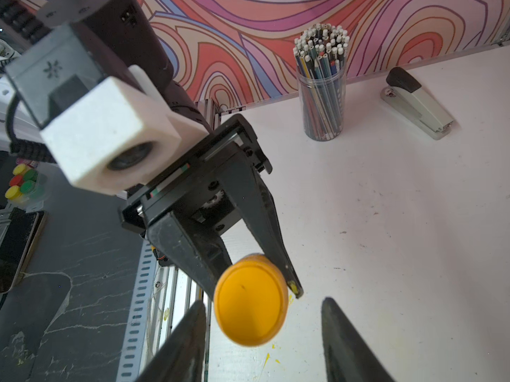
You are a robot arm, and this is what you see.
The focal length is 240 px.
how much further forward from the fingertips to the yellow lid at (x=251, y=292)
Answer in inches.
0.4
